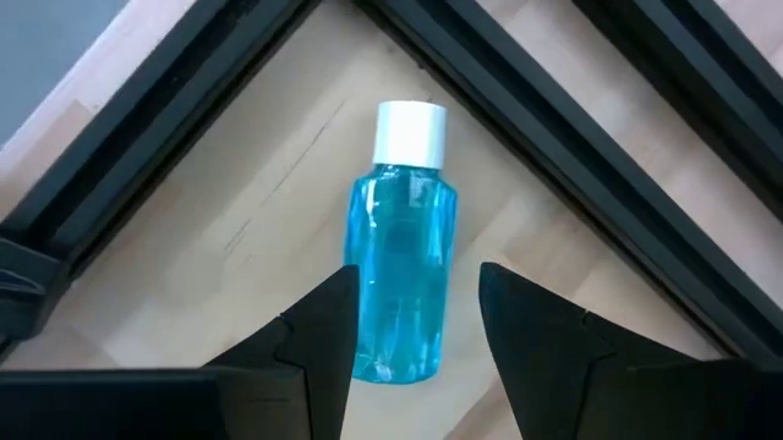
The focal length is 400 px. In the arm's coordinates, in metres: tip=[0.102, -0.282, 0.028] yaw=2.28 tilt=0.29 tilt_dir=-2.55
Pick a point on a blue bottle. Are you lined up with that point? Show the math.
Blue bottle: pixel (404, 201)
Where the gripper would land: (420, 273)
Error right in the picture ≈ -0.005 m
Error up in the picture ≈ 0.023 m
Picture right, in the arm's axes = (cos(yaw), sin(yaw)) = (cos(2.28), sin(2.28)) = (-0.651, 0.759)
Picture up, in the arm's axes = (-sin(yaw), cos(yaw)) = (-0.759, -0.651)
Move = error right · picture right + error up · picture up = -0.005 · (-0.651, 0.759) + 0.023 · (-0.759, -0.651) = (-0.014, -0.019) m
New position = tip + move = (0.102, -0.282) + (-0.014, -0.019) = (0.088, -0.301) m
Distance to move = √((-0.014)² + (-0.019)²) = 0.024 m
Lined up (within 0.02 m)? 0.024 ≥ 0.02, so no
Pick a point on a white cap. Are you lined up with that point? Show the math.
White cap: pixel (411, 120)
Where the gripper would land: (420, 273)
Error right in the picture ≈ -0.003 m
Error up in the picture ≈ 0.047 m
Picture right, in the arm's axes = (cos(yaw), sin(yaw)) = (cos(2.28), sin(2.28)) = (-0.651, 0.759)
Picture up, in the arm's axes = (-sin(yaw), cos(yaw)) = (-0.759, -0.651)
Move = error right · picture right + error up · picture up = -0.003 · (-0.651, 0.759) + 0.047 · (-0.759, -0.651) = (-0.034, -0.033) m
New position = tip + move = (0.102, -0.282) + (-0.034, -0.033) = (0.068, -0.315) m
Distance to move = √((-0.034)² + (-0.033)²) = 0.047 m
Lined up (within 0.02 m)? 0.047 ≥ 0.02, so no
